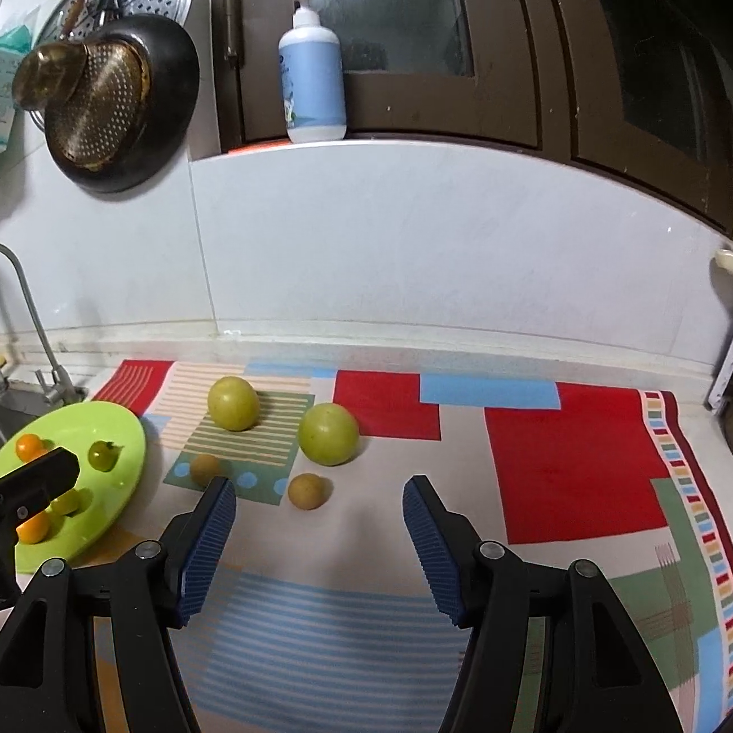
Of the green tomato at [328, 428] or the chrome tap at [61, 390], which would a right-moving sweep hit last?
(A) the green tomato
(B) the chrome tap

(A)

After mirroring the image left-to-right, would the chrome tap sit to the right or left of the green tomato at [328, 428]?
(A) right
(B) left

(A)

Which statement about distance from the camera is true: the chrome tap is nearer or the orange at [39, 525] is nearer?
(A) the chrome tap is nearer
(B) the orange is nearer

(B)

Towing the orange at [39, 525] and the chrome tap away from the lens together, is the chrome tap the trailing one?
(A) yes
(B) no

(B)

